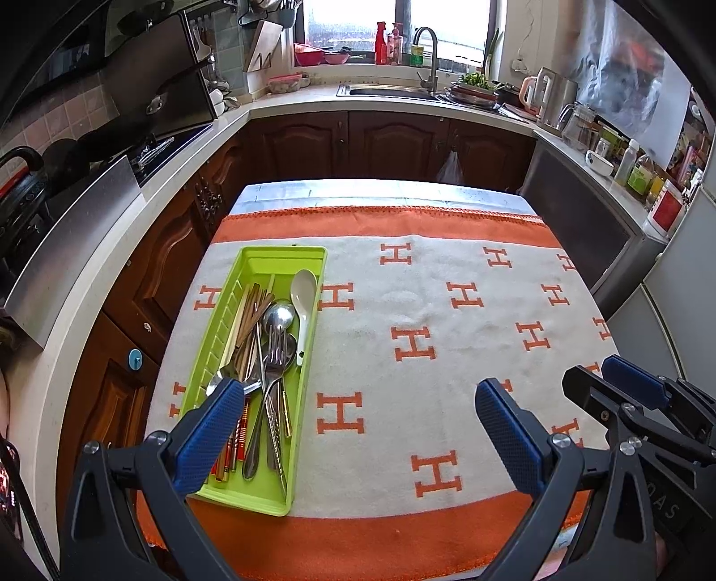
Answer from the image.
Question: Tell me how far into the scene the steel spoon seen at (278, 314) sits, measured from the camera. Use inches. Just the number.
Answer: 12.4

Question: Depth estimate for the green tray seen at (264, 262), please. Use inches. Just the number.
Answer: 14.0

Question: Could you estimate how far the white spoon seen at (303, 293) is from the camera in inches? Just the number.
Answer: 13.1

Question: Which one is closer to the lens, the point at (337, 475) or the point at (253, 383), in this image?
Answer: point at (337, 475)

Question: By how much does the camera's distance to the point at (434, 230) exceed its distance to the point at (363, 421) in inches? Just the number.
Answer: 7.2

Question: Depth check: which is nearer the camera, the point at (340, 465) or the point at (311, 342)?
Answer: point at (340, 465)

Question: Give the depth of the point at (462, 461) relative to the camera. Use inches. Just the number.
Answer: 8.8

